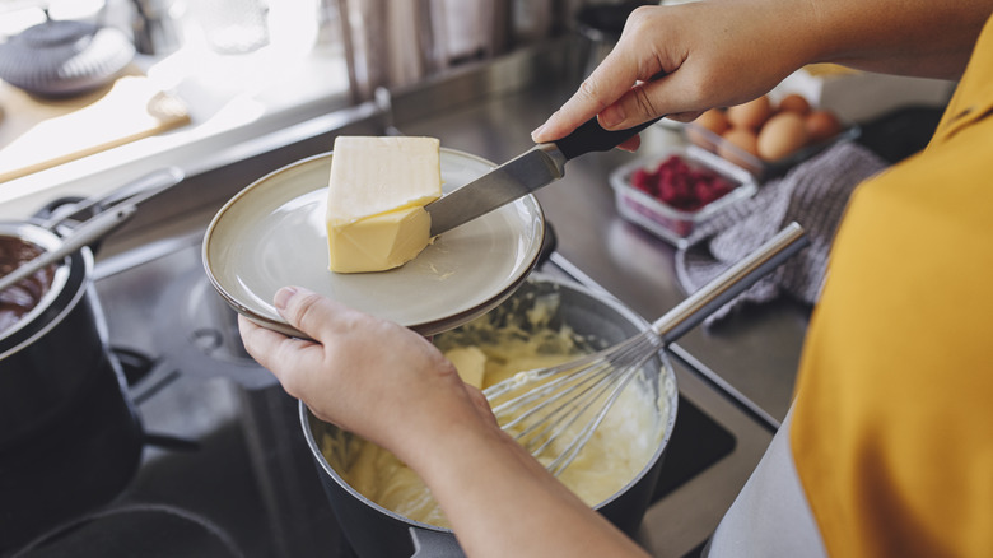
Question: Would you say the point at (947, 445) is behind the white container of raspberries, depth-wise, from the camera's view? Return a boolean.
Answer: False

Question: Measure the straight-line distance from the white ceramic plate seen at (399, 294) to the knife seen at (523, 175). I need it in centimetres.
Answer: 10.3cm

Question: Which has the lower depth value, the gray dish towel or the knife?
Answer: That would be the knife.

